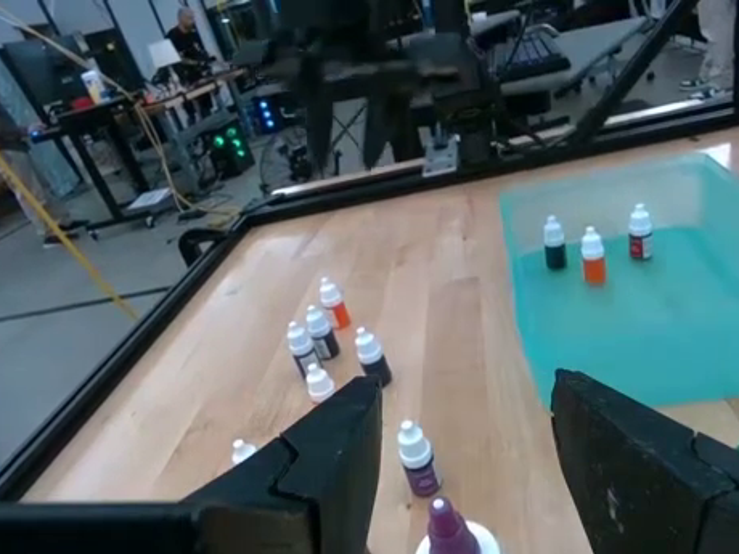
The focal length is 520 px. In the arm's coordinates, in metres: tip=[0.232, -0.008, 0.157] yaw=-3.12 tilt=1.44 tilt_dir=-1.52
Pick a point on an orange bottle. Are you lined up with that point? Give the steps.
Orange bottle: pixel (593, 254)
Spot straight below the gripper: below the picture
Offset right in the picture ≈ 0.110 m
Offset up in the picture ≈ 0.305 m
Picture right, in the arm's axes = (cos(yaw), sin(yaw)) = (cos(-3.12), sin(-3.12)) = (-1.000, -0.022)
Picture up, in the arm's axes = (-sin(yaw), cos(yaw)) = (0.022, -1.000)
Move = offset right · picture right + offset up · picture up = 0.110 · (-1.000, -0.022) + 0.305 · (0.022, -1.000) = (-0.103, -0.307) m
Target = tip + move = (0.232, -0.008) + (-0.103, -0.307) = (0.129, -0.315) m
Length of the move = √((-0.103)² + (-0.307)²) = 0.324 m
Lined up (within 0.02 m)? 0.324 ≥ 0.02, so no
